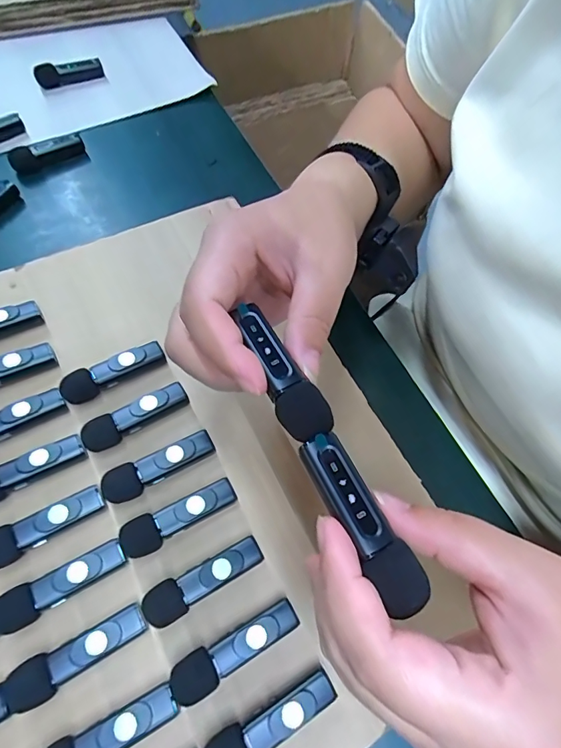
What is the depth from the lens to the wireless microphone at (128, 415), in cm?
27.0
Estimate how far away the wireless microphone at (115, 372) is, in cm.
28.2
